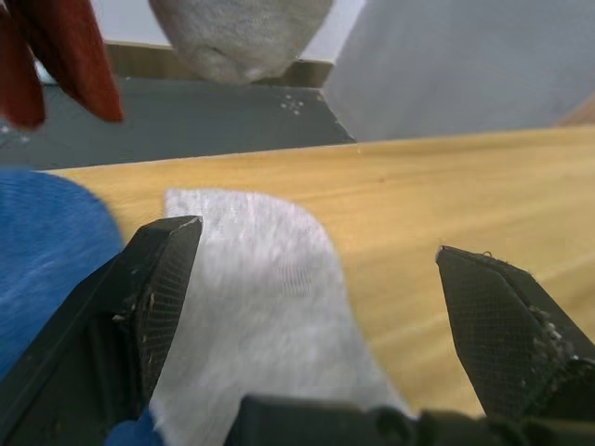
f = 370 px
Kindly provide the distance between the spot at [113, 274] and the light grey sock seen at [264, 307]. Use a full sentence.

The estimated distance from the light grey sock seen at [264, 307] to the spot at [113, 274] is 7.6 cm.

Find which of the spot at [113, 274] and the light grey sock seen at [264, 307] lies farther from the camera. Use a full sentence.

Of the pair the spot at [113, 274] and the light grey sock seen at [264, 307], the one farther out is the light grey sock seen at [264, 307].

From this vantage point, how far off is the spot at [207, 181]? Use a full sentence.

The spot at [207, 181] has a depth from the camera of 15.7 cm.

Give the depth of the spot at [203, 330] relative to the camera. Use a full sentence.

The spot at [203, 330] has a depth from the camera of 12.4 cm.

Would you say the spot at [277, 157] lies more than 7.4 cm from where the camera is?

yes

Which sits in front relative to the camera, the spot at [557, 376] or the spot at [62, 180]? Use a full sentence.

Comparing how far the spot at [557, 376] and the spot at [62, 180] are from the camera, the nearer is the spot at [557, 376].

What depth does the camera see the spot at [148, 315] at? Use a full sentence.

The distance from the camera to the spot at [148, 315] is 6.7 cm.

